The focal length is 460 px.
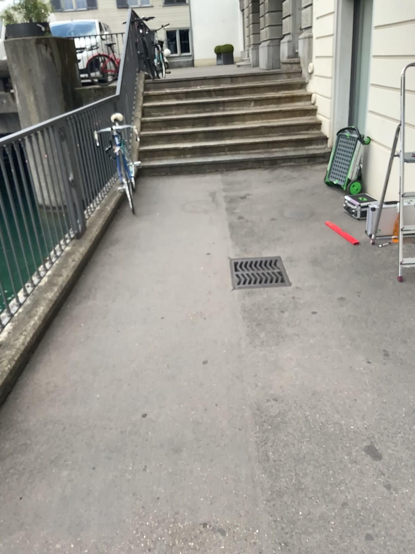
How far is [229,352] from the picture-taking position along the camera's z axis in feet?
8.66

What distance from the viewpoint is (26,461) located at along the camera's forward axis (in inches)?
77.5

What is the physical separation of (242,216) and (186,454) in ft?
10.6

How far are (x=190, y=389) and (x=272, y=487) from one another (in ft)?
2.30

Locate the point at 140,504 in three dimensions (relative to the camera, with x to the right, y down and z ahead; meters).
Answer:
(-0.25, 0.87, 1.74)

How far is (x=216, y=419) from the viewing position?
213cm

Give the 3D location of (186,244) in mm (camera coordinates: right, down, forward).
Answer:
(-189, -241, 4250)

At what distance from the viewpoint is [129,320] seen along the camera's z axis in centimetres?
303

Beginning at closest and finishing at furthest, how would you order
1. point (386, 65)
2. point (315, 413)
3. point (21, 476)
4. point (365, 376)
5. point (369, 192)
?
point (21, 476), point (315, 413), point (365, 376), point (386, 65), point (369, 192)

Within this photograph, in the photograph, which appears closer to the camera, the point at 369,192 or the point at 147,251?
the point at 147,251

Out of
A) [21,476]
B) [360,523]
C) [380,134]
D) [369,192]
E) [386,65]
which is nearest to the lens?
[360,523]

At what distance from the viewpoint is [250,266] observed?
371 centimetres

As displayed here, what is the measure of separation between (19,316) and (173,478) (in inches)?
58.2

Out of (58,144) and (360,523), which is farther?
(58,144)

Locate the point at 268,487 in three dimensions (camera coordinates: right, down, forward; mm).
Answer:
(235, 826, 1778)

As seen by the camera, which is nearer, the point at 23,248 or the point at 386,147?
the point at 23,248

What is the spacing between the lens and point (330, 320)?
2.89m

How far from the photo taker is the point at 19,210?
9.41 ft

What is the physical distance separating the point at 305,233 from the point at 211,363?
2.16 metres

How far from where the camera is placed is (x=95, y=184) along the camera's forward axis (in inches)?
188

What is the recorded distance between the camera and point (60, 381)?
2471 millimetres

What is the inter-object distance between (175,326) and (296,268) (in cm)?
122

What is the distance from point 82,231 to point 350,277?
7.31ft
